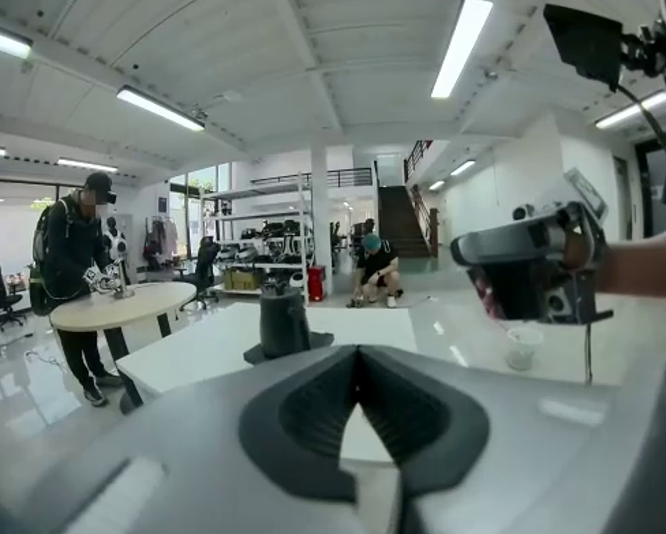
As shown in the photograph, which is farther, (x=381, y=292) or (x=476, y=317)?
(x=381, y=292)

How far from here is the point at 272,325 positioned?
0.481m

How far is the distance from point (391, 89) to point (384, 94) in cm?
13.6

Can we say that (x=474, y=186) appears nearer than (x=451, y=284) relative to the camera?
No

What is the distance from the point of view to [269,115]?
99.36 inches

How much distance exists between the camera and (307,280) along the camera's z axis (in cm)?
310.8

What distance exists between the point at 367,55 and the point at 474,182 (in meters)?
4.313

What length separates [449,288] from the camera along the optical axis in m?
3.036

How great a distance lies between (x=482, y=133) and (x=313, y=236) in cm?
342.0

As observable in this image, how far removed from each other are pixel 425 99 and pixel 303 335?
10.273 feet

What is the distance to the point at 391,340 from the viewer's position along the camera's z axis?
575 mm

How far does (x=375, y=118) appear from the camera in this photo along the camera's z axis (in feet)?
8.710

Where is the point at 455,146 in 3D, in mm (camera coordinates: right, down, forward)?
(2381, -2325, 3198)

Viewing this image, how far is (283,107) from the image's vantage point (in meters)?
2.340

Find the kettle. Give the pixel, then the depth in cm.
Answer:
(280,320), 47.8 cm

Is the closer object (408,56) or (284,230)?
(408,56)

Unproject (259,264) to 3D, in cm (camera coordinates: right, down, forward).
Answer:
(-115.1, -3.1, 318.3)

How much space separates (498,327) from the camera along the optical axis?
70.21 inches
